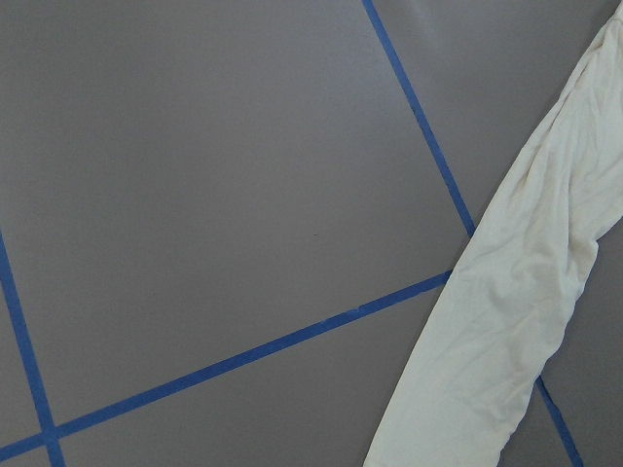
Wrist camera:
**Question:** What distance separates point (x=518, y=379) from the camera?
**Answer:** Somewhere near 40.1 centimetres.

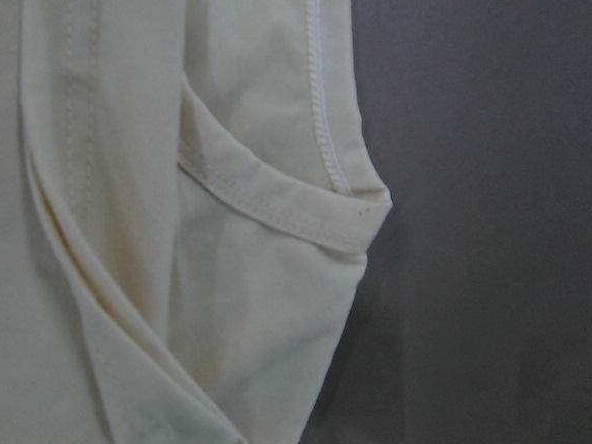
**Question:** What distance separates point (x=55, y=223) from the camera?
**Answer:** Somewhere near 13.4 centimetres.

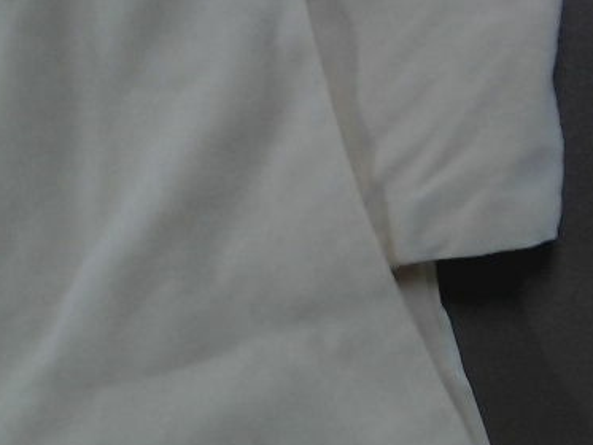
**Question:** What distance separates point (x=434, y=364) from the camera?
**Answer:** Somewhere near 16.7 centimetres.

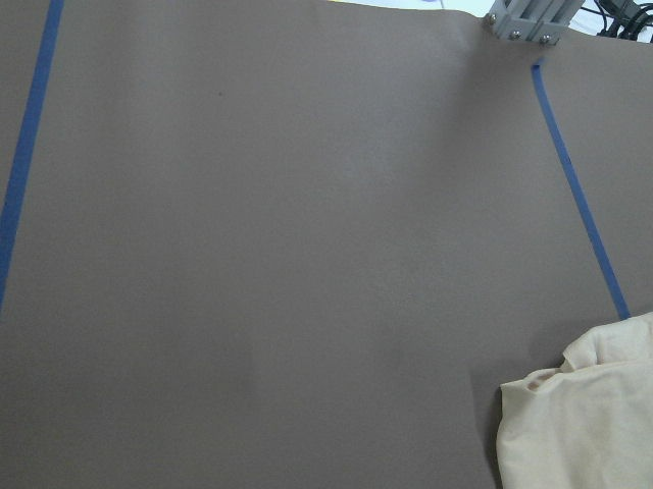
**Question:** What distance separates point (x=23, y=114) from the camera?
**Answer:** Somewhere near 30.3 centimetres.

